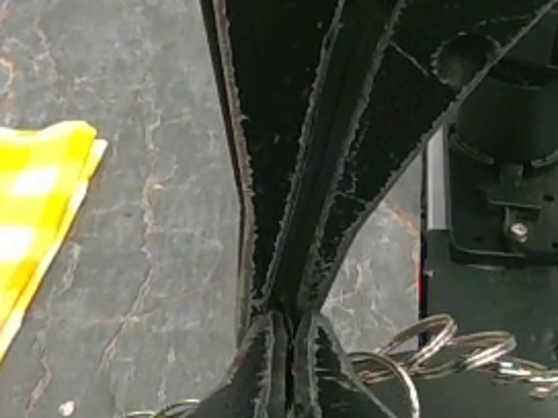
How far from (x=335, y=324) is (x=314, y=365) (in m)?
0.270

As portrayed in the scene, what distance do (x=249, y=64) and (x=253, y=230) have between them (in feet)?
0.109

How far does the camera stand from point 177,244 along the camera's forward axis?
43.0 centimetres

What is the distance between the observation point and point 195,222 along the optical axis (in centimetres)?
44.4

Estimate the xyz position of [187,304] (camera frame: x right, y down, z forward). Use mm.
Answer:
(-45, 47, 396)

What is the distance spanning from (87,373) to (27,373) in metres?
0.027

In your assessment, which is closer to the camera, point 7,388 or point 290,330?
point 290,330

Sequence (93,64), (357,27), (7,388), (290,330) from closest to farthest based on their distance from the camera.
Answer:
(357,27)
(290,330)
(7,388)
(93,64)

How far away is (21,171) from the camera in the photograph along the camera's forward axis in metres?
0.468

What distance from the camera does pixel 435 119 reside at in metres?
0.117

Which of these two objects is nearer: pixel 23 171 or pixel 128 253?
pixel 128 253

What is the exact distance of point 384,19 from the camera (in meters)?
0.104

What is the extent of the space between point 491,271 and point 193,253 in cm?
15.5

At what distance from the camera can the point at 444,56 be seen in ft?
0.355

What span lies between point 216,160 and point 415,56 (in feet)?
1.265

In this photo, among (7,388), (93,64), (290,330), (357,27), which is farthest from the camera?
(93,64)

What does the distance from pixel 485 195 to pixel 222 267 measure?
5.87 inches

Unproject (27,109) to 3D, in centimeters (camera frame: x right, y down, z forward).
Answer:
(-16.4, -6.5, 53.3)

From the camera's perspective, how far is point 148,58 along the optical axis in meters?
0.585

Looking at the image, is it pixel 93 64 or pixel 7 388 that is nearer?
pixel 7 388

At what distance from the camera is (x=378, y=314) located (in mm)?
391

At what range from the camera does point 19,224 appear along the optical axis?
430 mm

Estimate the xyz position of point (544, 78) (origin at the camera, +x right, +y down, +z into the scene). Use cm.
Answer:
(13.9, -6.8, 42.0)
